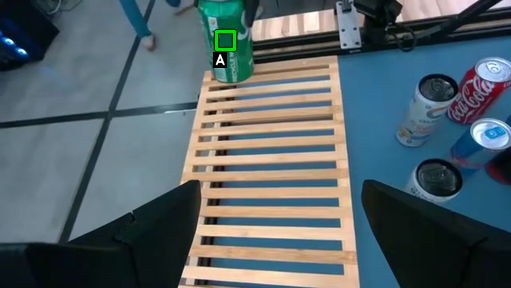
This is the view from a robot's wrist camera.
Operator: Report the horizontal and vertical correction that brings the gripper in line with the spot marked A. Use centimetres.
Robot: 5.3 centimetres to the left / 7.0 centimetres up
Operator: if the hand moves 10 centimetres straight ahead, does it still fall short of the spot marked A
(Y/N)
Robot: Y
